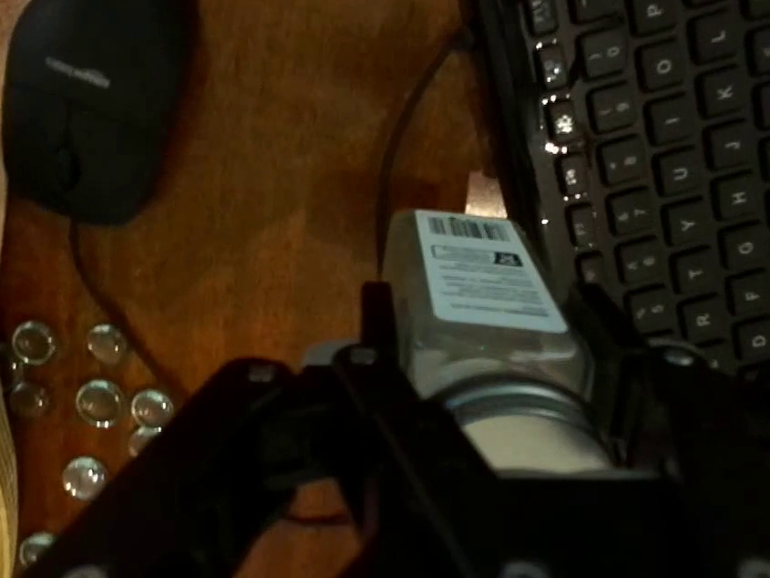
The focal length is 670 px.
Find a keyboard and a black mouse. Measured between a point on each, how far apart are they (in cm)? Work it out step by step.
Keyboard: pixel (683, 38), depth: about 22.7 cm
Black mouse: pixel (105, 29), depth: about 23.0 cm
Offset in the image plane: about 19.7 cm
Depth offset = 23.0 - 22.7 = 0.3 cm
Distance = sqrt(offset in the image plane^2 + depth offset^2) = sqrt(19.7^2 + 0.3^2) = 19.7 cm
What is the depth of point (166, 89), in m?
0.239
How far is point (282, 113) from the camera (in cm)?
25.7
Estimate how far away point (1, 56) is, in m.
0.249
